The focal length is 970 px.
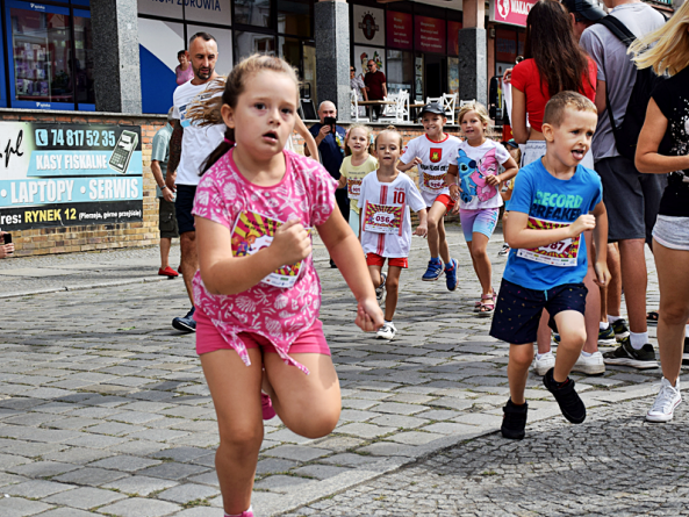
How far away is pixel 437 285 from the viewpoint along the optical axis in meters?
11.0

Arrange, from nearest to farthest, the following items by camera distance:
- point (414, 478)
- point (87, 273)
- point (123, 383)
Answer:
point (414, 478), point (123, 383), point (87, 273)

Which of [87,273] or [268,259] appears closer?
[268,259]

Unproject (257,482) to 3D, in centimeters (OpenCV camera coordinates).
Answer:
(-36, 92, 394)

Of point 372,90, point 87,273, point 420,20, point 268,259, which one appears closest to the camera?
point 268,259

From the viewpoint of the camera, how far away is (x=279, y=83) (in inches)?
122

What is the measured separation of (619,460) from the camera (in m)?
4.13

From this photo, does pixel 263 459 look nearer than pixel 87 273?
Yes

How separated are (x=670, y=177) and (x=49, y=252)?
1185cm

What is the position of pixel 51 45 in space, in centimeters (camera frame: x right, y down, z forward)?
(-615, -447, 2028)

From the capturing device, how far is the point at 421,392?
5600 mm

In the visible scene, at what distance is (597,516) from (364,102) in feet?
68.0

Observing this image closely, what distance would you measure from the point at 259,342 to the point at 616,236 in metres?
3.52

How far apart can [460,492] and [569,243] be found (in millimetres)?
1402

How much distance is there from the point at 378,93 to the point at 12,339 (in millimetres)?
17742

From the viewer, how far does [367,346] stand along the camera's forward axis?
283 inches

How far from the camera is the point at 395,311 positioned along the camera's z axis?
8.92 metres

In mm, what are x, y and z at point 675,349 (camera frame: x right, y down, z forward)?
(1641, 449, 4801)

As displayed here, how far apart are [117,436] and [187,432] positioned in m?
0.34

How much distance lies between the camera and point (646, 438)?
14.6 feet

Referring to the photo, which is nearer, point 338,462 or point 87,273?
point 338,462

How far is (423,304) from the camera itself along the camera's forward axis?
9.40 meters

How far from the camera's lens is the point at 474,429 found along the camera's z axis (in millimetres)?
4722
